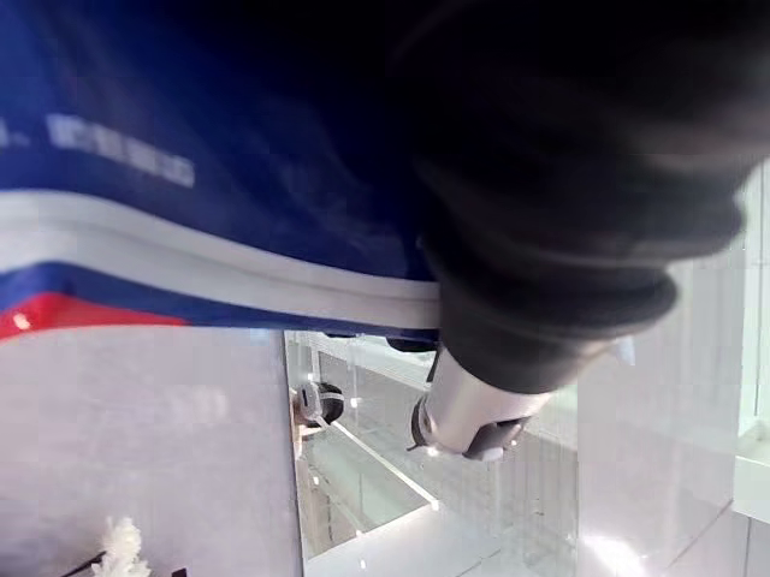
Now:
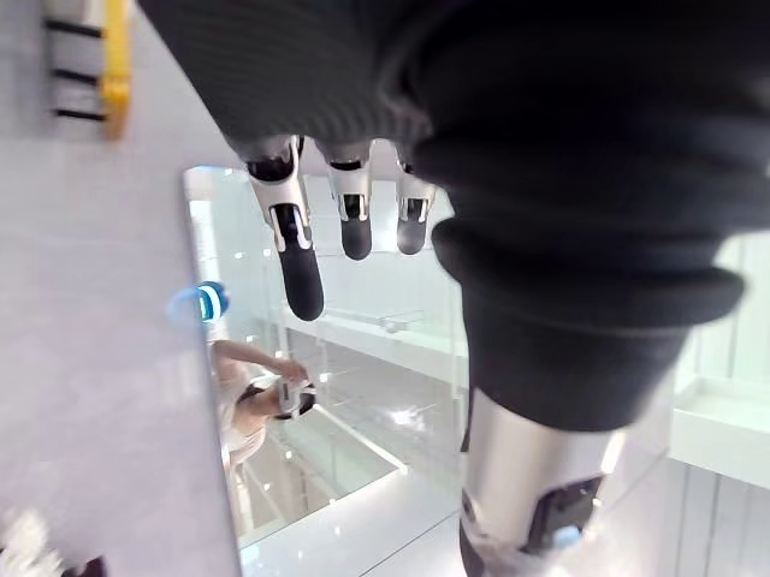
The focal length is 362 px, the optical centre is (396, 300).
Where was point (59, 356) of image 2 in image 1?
[163, 369]
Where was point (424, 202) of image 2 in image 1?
hidden
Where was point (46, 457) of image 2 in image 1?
[143, 466]
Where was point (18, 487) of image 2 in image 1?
[116, 495]
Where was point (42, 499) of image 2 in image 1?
[136, 507]
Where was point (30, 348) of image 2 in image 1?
[139, 360]
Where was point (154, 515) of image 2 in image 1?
[233, 527]
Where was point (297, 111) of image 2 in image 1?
moved
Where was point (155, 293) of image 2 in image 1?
hidden
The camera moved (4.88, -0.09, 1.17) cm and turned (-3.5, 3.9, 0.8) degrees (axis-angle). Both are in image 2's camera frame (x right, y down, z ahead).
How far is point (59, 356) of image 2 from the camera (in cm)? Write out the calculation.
In image 1: (163, 369)
Lens distortion: small
With the camera's turn undone = (163, 369) rotated by (3.5, -3.9, -0.8) degrees = (130, 353)
Shift in x = 130 - 59 = 71 px
Pixels from centre = 130 - 396 = -266 px
Depth = (focal length · move right - pixels from centre · move ahead) / shift = (362 · 4.88 - (-266) · 1.17) / 71 = (1766.56 - (-311.22)) / 71 = 2077.78 / 71 = 29.3 cm
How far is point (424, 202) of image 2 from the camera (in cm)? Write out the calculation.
In image 1: hidden, so can't triangulate
Estimated depth ≈ 16.5 cm
